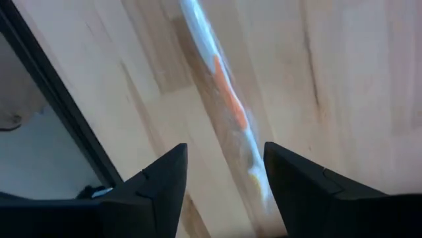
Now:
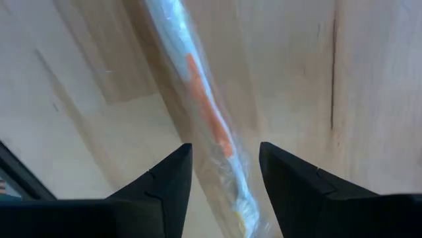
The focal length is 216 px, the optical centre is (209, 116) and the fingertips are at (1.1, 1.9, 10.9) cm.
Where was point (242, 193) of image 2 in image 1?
[256, 160]
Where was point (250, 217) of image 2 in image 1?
[262, 180]
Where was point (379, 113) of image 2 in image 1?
[352, 92]
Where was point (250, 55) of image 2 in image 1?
[254, 53]
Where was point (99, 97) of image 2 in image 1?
[157, 90]
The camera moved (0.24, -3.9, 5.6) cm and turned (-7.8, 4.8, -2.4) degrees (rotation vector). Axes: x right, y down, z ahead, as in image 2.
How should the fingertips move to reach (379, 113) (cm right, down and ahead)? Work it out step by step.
In image 1: (352, 92)
Lens distortion: small
Corrected for the turn = (352, 92) rotated by (7.8, -4.8, 2.4) degrees = (332, 69)
Parallax in x = 332 − 379 = -47 px
Pixels from centre = 332 − 209 = 123 px
Depth = (focal length × move right − pixels from centre × move ahead) ÷ parallax = (216 × 0.24 − 123 × 5.6) ÷ (-47) = (51.84 − 688.8) ÷ (-47) = -636.96 ÷ (-47) = 13.6 cm
Right of the camera = (x − centre x) × depth ÷ focal length = (379 − 209) × 13.6 ÷ 216 = 10.7 cm
Down from the camera = (y − centre y) × depth ÷ focal length = (113 − 116) × 13.6 ÷ 216 = -0.2 cm
Offset = (right, down, depth) − fingertips = (10.7, -0.2, 13.6) − (1.1, 1.9, 10.9) = (9.6, -2.1, 2.7) cm
If I closed now, would that point be between the fingertips? no
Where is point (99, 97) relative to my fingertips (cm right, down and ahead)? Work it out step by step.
In image 1: (157, 90)
Lens distortion: small
Corrected for the turn = (157, 90) rotated by (7.8, -4.8, 2.4) degrees = (138, 56)
Parallax in y = 56 − 97 = -41 px
Pixels from centre = 56 − 116 = -60 px
Depth = (focal length × move down − pixels from centre × move ahead) ÷ parallax = (216 × (-3.9) − (-60) × 5.6) ÷ (-41) = (-842.4 − (-336)) ÷ (-41) = -506.4 ÷ (-41) = 12.4 cm
Right of the camera = (x − centre x) × depth ÷ focal length = (99 − 209) × 12.4 ÷ 216 = -6.3 cm
Down from the camera = (y − centre y) × depth ÷ focal length = (97 − 116) × 12.4 ÷ 216 = -1.1 cm
Offset = (right, down, depth) − fingertips = (-6.3, -1.1, 12.4) − (1.1, 1.9, 10.9) = (-7.4, -3.0, 1.5) cm
If I closed now, would that point be between the fingertips? no
